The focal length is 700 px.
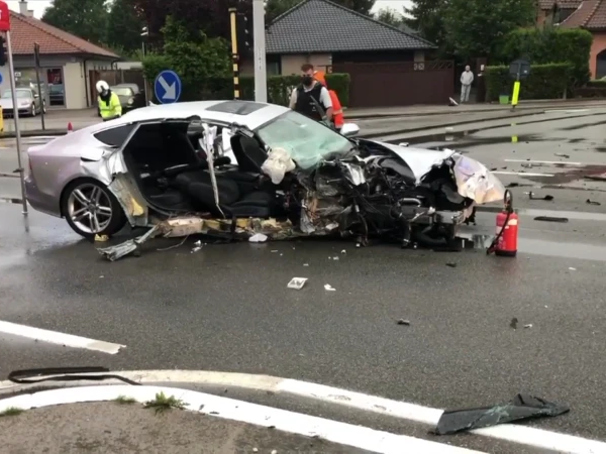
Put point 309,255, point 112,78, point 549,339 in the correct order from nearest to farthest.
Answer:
point 549,339 < point 309,255 < point 112,78

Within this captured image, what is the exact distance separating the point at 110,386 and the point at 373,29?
130ft

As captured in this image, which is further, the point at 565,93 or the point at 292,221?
the point at 565,93

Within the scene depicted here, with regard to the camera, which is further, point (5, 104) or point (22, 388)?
point (5, 104)

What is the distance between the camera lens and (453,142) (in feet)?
57.0

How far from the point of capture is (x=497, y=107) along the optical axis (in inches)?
1233

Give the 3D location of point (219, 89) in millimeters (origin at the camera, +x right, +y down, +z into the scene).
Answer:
(-3937, -6508, 33031)

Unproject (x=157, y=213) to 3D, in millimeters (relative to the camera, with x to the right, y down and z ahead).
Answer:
(-1609, -150, 7679)

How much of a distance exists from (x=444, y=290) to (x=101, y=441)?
340cm

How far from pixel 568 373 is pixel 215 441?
221cm

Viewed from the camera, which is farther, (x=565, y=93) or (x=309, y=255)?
(x=565, y=93)

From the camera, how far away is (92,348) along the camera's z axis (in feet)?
15.5

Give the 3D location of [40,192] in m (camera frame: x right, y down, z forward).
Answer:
(-3.05, -0.41, 8.04)

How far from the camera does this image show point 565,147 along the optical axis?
16.0m

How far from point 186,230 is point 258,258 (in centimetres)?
97

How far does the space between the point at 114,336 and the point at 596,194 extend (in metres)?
7.74

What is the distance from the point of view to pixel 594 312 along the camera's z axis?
533 centimetres

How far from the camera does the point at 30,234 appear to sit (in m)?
8.24

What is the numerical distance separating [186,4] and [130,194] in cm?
3003

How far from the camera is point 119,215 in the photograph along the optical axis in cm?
763

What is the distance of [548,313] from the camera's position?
5.32 metres

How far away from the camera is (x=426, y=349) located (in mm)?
4648

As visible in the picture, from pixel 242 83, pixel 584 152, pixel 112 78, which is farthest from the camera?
pixel 112 78
